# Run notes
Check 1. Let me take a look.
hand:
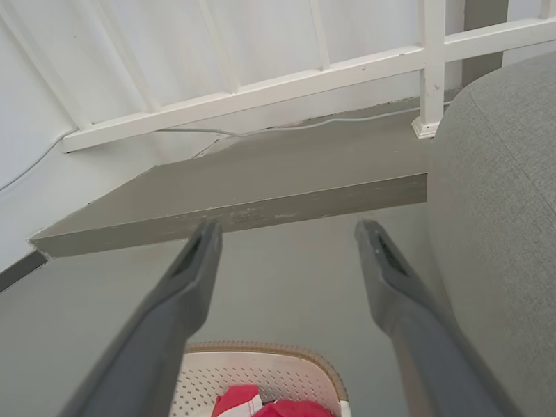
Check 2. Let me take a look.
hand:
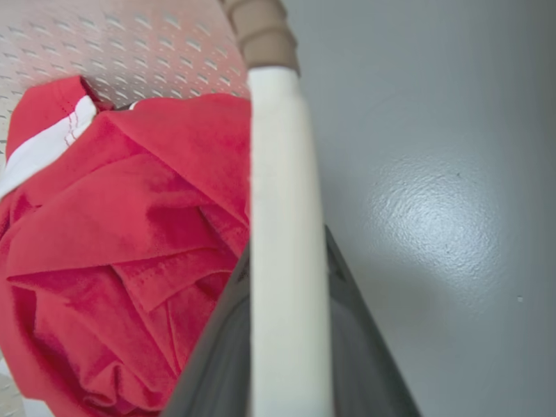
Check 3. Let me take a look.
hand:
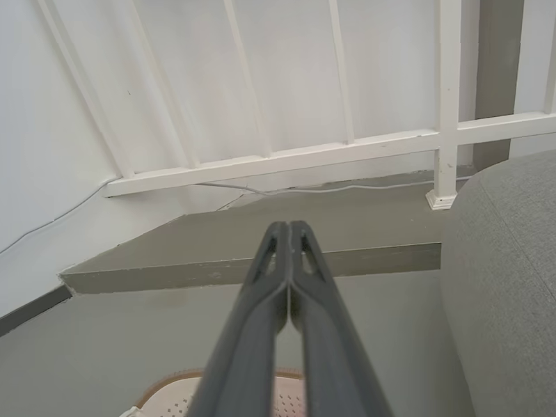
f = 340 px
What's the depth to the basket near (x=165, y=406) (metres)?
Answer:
About 0.473 m
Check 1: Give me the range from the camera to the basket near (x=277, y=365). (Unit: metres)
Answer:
About 0.401 m
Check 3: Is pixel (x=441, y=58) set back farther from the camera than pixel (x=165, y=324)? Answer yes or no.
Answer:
No
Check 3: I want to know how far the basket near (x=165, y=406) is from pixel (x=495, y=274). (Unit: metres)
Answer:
About 0.446 m
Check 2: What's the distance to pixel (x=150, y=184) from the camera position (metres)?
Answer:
About 0.148 m
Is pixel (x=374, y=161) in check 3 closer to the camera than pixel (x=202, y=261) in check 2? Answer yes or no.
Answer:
No
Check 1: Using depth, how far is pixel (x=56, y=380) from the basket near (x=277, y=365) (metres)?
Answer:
About 0.457 m
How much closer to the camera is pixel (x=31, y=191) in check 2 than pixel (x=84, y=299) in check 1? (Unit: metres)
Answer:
0.569 m
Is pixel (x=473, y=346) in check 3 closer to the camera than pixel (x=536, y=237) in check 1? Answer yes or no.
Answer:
No
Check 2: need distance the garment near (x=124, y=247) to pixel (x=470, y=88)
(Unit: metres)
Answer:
About 0.204 m
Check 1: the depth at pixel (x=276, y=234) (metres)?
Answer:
About 0.713 m
